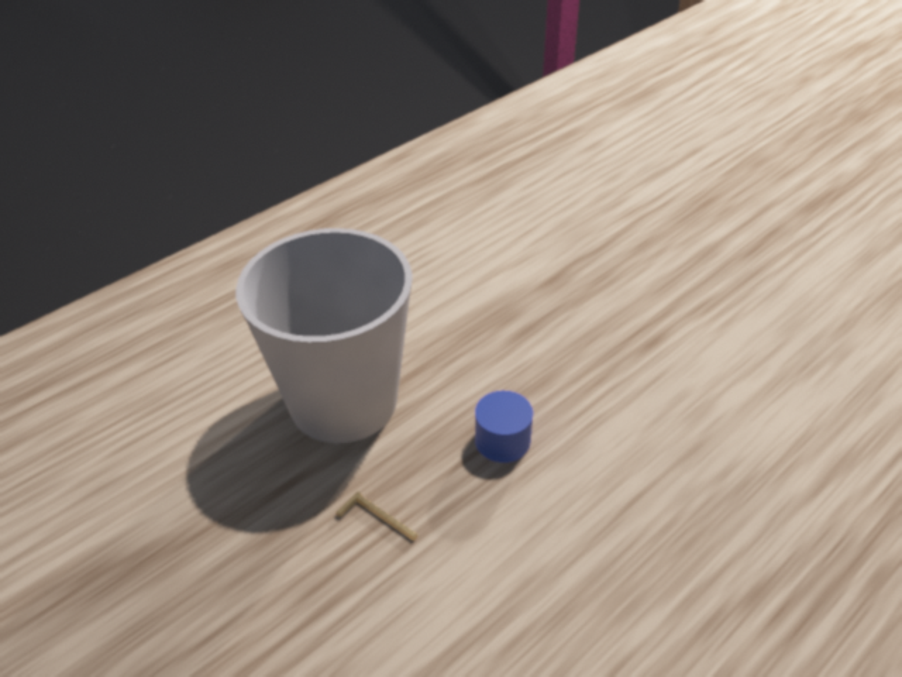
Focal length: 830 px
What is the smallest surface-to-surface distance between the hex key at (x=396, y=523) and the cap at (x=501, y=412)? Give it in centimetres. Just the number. 5
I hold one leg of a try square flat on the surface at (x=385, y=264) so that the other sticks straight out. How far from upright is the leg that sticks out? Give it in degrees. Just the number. 81
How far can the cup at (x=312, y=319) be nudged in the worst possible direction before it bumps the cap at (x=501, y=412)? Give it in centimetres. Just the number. 4
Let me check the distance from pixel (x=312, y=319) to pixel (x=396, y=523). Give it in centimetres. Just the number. 12
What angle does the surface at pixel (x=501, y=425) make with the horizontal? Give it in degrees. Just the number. 1
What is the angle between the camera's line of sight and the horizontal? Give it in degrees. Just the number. 44
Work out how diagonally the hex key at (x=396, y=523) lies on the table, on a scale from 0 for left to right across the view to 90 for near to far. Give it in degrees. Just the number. 38
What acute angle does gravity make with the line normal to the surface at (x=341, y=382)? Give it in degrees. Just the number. 82
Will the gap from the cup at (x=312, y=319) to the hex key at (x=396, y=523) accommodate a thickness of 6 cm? No.
